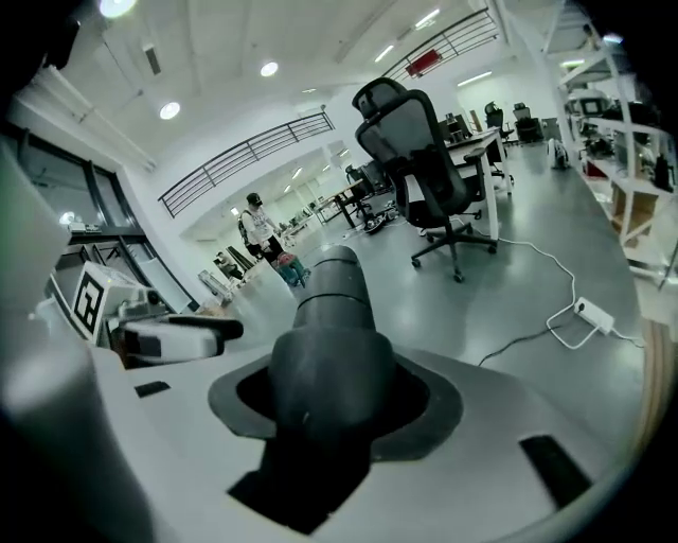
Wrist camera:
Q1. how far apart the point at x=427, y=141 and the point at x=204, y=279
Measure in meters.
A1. 4.908 m

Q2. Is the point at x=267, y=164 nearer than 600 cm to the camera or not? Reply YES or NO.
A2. YES

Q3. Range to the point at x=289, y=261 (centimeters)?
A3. About 224.3 cm from the camera.

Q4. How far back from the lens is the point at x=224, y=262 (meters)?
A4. Looks like 5.562 m.

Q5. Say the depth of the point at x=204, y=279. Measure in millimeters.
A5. Maybe 3522 mm.

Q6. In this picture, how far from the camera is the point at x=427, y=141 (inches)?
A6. About 23.3 in from the camera.

